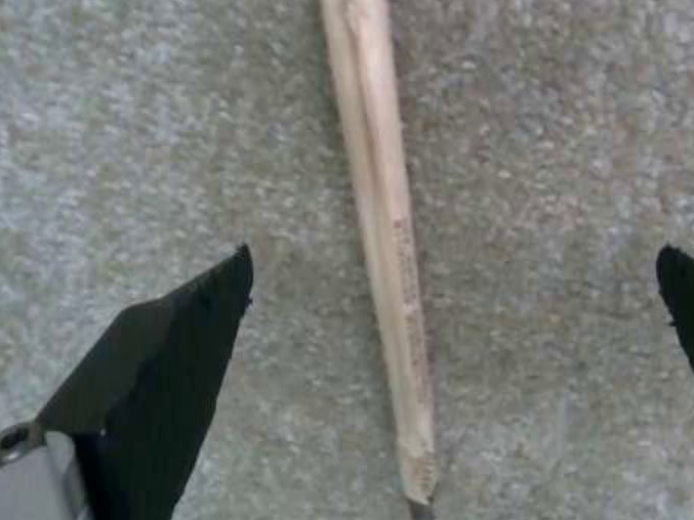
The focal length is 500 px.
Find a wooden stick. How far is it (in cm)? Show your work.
Pixel: (381, 209)
Edge pixels: (358, 220), (411, 213)
Span in the image = sqrt((411 - 358)^2 + (220 - 213)^2) = 53 px
Actual span ≈ 1.5 cm
Distance = focal length * actual span / span in the image = 500 * 1.5 / 53 = 14.2 cm
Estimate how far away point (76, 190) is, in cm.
16.3
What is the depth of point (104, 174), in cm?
15.9
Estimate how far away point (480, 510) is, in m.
0.170
